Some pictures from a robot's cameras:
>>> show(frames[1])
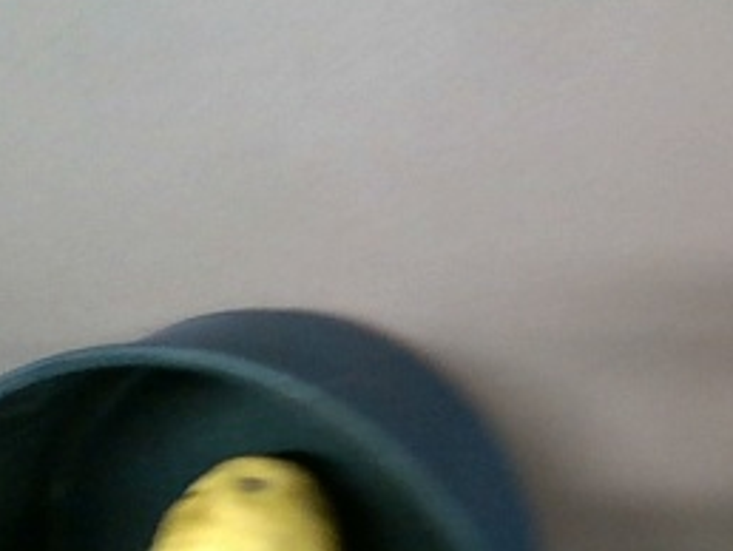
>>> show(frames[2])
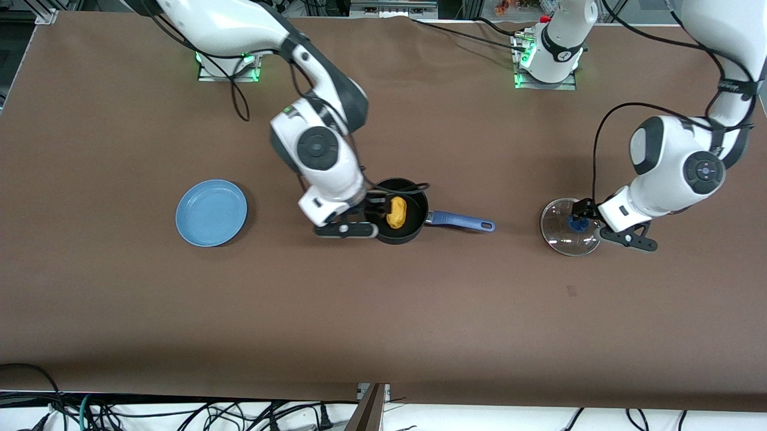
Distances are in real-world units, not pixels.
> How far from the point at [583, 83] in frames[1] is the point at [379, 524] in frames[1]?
roughly 0.138 meters
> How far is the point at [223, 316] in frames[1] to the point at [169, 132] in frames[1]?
roughly 0.057 meters
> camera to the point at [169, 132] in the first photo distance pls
roughly 0.335 meters
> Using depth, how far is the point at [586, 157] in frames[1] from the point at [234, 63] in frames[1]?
roughly 0.105 meters
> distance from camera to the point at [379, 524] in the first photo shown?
roughly 0.320 meters
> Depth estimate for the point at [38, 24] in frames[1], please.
roughly 0.341 meters
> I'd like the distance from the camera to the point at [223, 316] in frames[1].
roughly 0.332 meters
